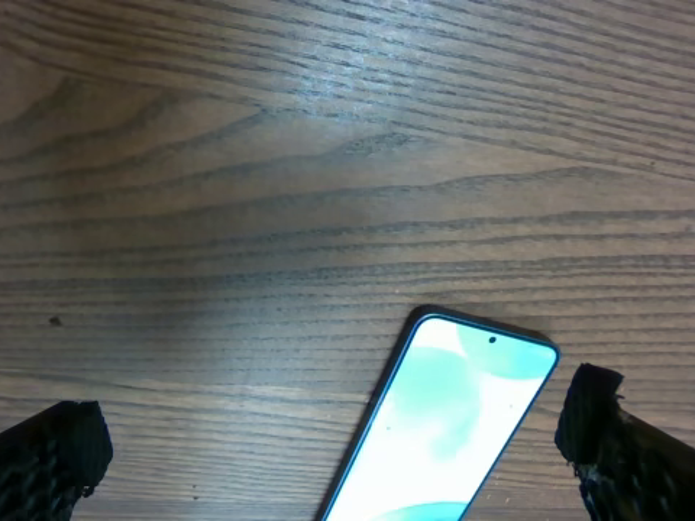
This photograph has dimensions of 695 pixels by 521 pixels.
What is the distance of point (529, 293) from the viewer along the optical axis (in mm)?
216

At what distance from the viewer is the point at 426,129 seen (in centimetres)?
17.8

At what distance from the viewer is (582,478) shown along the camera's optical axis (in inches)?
3.74

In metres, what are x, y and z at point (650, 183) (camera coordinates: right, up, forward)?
(0.128, 0.033, 0.205)

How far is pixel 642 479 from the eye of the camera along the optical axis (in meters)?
0.08

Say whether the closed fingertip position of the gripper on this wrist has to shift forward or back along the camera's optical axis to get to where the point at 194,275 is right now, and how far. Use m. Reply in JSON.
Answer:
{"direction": "forward", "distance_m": 0.088}

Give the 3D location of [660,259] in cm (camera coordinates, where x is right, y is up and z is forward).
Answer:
(14.3, 0.0, 22.3)

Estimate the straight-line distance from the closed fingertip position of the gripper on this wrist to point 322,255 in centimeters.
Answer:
10.2

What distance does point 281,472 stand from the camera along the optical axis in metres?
0.23

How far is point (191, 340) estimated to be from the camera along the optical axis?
0.638 feet

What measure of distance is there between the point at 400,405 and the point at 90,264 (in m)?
0.15

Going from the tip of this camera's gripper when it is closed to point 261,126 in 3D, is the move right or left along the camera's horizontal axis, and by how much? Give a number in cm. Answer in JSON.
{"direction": "left", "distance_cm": 2.4}

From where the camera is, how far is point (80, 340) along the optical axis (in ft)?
0.61

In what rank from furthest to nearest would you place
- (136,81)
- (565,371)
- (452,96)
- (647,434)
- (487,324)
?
(565,371) → (487,324) → (452,96) → (136,81) → (647,434)

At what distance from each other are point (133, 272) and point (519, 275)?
0.531 feet

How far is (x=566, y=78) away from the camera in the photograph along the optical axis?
0.18 m

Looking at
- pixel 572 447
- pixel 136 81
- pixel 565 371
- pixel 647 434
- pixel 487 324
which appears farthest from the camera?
pixel 565 371

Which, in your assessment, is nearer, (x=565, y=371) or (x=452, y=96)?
(x=452, y=96)

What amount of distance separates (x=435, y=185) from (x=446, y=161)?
0.01 metres

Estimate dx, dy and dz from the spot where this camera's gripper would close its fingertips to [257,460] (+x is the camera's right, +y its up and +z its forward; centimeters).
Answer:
(-3.7, -6.4, 13.2)

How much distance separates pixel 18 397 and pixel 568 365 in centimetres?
25.3

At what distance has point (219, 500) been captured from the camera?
23.2 cm

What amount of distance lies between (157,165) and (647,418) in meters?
0.28

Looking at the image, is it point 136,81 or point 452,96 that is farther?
point 452,96

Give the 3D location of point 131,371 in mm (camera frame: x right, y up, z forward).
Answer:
(-92, -47, 195)

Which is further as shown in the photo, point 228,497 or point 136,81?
point 228,497

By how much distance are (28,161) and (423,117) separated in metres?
0.14
